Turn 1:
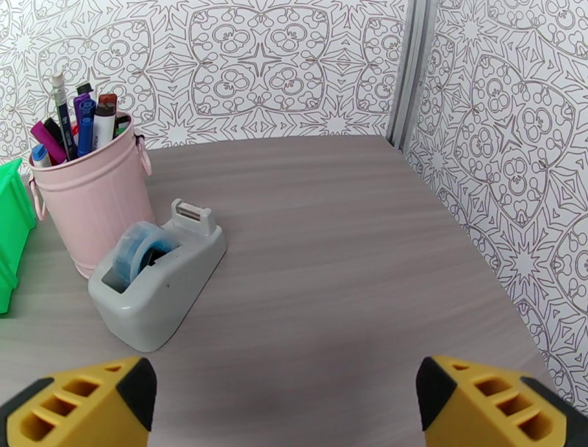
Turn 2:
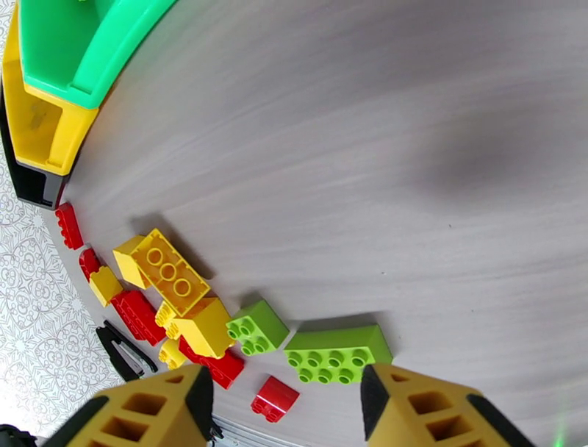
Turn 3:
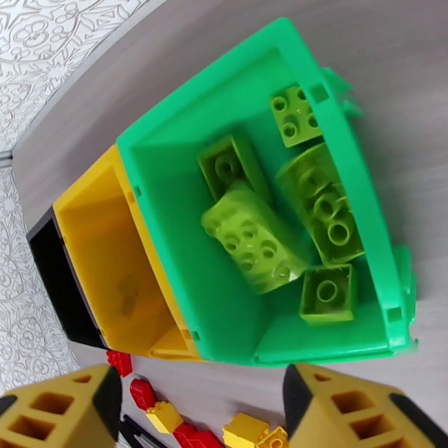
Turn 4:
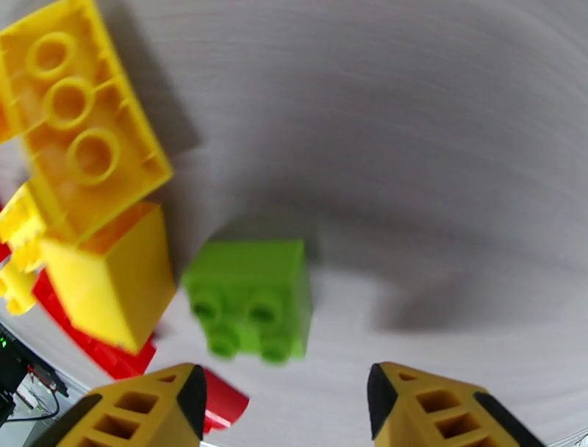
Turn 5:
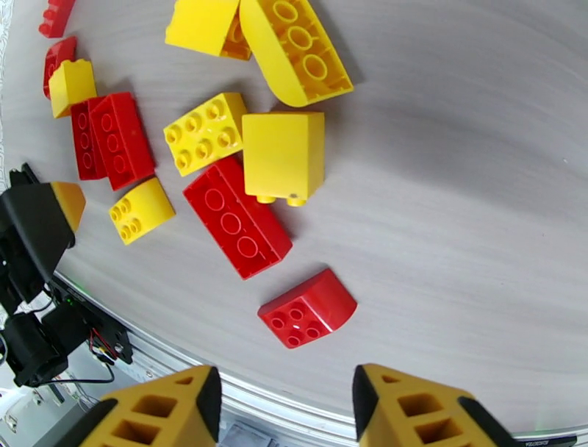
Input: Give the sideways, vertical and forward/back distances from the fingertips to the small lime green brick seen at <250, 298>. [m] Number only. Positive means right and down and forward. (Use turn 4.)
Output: [-0.012, -0.036, 0.000]
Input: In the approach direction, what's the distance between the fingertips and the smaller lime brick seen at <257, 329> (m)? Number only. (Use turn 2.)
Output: 0.085
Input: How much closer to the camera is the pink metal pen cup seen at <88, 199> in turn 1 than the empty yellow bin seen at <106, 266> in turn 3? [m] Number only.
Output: 0.087
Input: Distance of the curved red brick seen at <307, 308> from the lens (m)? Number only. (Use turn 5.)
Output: 0.177
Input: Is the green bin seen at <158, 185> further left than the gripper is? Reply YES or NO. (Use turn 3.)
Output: YES.
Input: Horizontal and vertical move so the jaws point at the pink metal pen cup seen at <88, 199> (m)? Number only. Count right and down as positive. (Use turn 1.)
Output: [-0.146, -0.019]
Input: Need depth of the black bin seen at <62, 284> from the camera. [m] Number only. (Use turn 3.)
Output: 0.342
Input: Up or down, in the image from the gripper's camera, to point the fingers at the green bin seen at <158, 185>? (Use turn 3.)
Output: up
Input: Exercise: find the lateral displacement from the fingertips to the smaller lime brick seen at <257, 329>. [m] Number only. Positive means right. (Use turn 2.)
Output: -0.025
